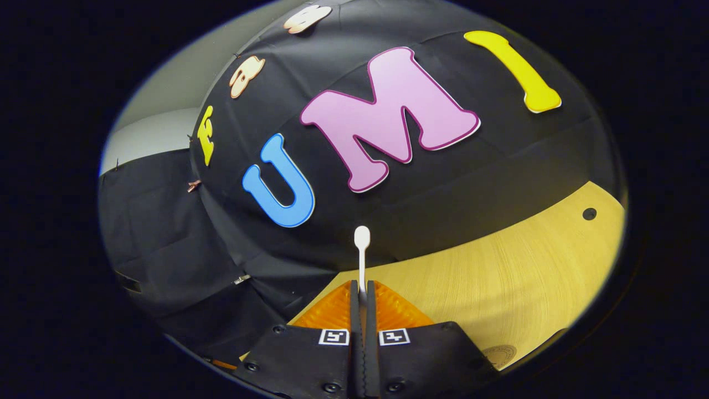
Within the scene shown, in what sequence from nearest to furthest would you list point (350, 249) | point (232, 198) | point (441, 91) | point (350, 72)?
point (441, 91) < point (350, 72) < point (350, 249) < point (232, 198)

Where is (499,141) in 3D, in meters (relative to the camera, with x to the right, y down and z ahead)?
(0.337, -0.170, 0.288)

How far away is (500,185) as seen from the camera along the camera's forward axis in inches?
13.39

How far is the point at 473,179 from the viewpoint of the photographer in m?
0.36

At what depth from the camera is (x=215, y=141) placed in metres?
0.63

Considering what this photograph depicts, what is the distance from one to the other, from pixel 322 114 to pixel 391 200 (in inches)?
12.71

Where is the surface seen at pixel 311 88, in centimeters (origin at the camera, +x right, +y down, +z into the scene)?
(-12.5, -36.7, 38.3)

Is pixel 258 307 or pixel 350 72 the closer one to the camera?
pixel 350 72

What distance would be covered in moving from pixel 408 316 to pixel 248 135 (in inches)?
28.91

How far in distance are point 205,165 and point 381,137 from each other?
99.1 centimetres

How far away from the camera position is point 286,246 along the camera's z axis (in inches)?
29.05

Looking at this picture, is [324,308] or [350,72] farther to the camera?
[350,72]

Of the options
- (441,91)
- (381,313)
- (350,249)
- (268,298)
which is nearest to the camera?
(381,313)

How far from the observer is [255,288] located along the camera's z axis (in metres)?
0.87

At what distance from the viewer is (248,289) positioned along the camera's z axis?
834mm

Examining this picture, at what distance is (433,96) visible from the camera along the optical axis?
11.74 inches

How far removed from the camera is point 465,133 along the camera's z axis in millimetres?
317

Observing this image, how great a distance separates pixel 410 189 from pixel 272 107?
0.52m

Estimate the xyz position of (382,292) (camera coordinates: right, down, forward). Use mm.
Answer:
(19, 71, 111)

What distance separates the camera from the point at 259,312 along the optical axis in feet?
2.54

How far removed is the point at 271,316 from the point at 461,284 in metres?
1.09

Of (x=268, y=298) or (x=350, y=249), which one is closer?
(x=350, y=249)

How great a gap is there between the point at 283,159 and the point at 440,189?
18.70 inches
